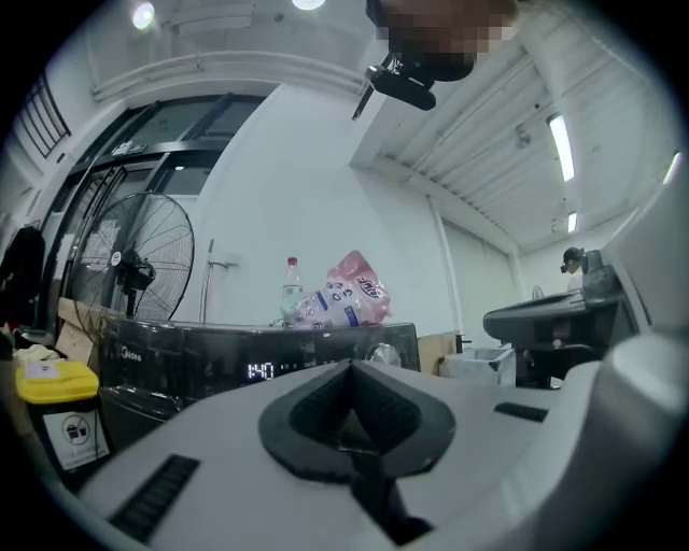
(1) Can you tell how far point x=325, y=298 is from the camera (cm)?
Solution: I'd estimate 34.3 centimetres.
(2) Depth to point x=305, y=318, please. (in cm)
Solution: The camera is 32.8 centimetres from point x=305, y=318.
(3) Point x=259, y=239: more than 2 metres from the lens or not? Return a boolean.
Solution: false
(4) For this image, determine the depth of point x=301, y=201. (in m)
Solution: The camera is 1.129 metres from point x=301, y=201.
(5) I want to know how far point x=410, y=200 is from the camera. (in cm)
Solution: I'd say 168.5 centimetres.
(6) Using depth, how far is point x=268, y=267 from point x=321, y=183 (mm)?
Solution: roughly 839 millimetres
